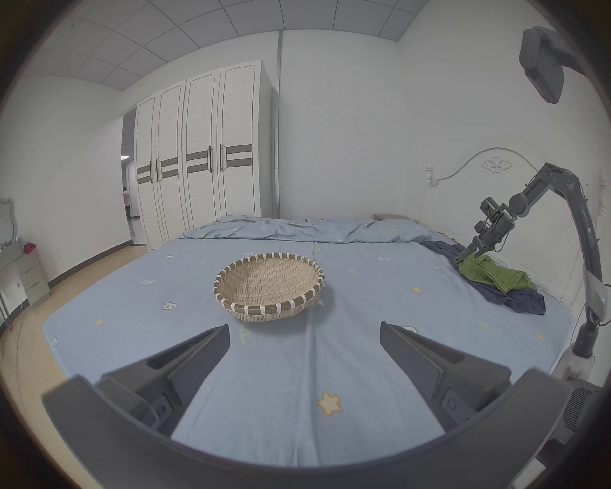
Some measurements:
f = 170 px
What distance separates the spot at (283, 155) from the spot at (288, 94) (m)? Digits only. 0.75
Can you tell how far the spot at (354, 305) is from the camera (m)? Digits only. 0.40
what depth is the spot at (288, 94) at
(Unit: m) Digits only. 1.46
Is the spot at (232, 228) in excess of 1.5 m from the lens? No
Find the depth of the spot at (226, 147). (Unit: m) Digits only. 1.22
